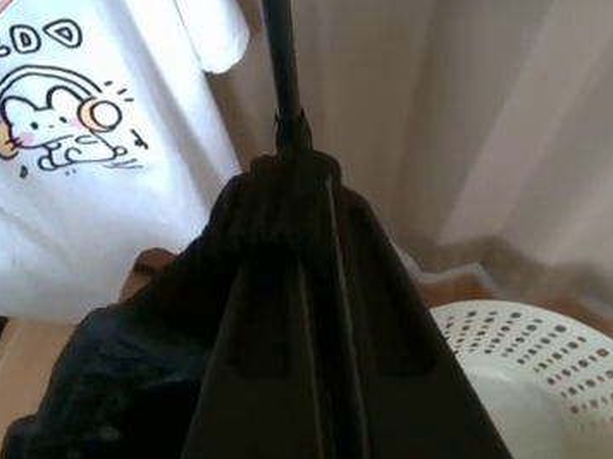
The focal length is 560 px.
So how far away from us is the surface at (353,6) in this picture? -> 24.9 in.
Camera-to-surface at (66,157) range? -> 26.6 in.
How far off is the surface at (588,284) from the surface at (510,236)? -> 8.4 in.
